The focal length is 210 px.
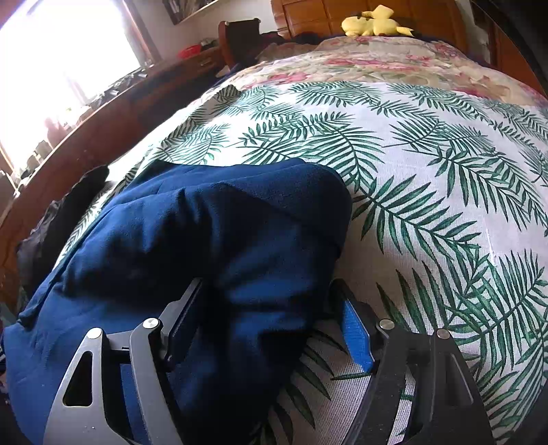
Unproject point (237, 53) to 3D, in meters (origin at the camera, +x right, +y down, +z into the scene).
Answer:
(-0.177, -0.994, 0.897)

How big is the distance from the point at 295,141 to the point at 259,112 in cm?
15.3

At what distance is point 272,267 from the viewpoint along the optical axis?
4.03 inches

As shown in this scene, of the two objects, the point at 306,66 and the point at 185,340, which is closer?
the point at 185,340

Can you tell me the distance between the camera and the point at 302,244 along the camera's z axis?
0.333ft

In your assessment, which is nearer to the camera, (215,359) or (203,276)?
(215,359)

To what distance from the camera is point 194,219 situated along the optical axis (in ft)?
0.379

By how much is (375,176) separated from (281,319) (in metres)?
0.139

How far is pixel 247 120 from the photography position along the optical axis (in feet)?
1.068

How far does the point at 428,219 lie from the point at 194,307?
156mm

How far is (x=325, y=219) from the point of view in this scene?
106 mm

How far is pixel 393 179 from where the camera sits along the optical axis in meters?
0.151

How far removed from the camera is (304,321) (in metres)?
0.090

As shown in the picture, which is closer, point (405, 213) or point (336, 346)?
point (336, 346)

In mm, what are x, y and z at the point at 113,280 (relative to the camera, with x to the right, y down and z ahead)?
(-106, 36, 113)

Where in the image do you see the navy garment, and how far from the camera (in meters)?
(212, 246), 0.112 meters

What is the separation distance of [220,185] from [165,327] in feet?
0.259

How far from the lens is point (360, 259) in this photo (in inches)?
4.74
